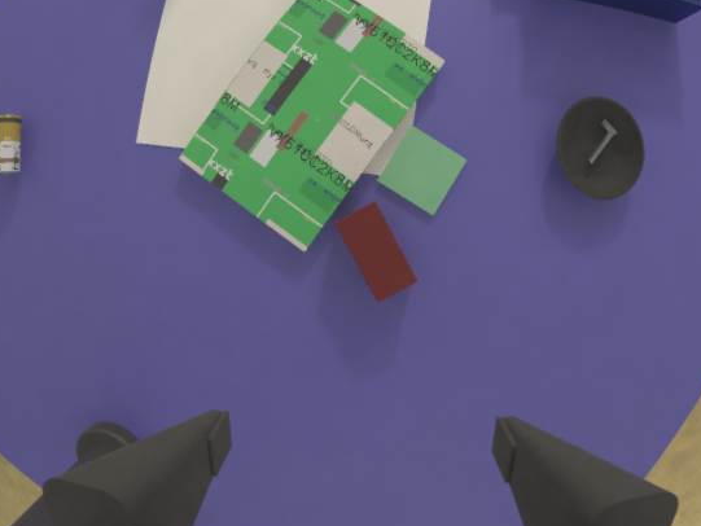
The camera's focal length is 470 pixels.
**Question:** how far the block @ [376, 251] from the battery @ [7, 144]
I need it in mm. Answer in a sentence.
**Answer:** The battery @ [7, 144] lies at a distance from the block @ [376, 251] of about 400 mm.

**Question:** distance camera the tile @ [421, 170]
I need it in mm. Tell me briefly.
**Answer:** The depth at the tile @ [421, 170] is 414 mm.

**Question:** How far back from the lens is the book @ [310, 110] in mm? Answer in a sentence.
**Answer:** Seen from the camera, the book @ [310, 110] lies at a depth of 399 mm.

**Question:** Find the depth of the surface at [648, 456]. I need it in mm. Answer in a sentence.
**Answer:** The estimated depth of the surface at [648, 456] from the camera is 452 mm.

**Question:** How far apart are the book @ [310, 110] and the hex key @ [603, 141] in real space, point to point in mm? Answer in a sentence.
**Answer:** distance from the book @ [310, 110] to the hex key @ [603, 141] is roughly 277 mm

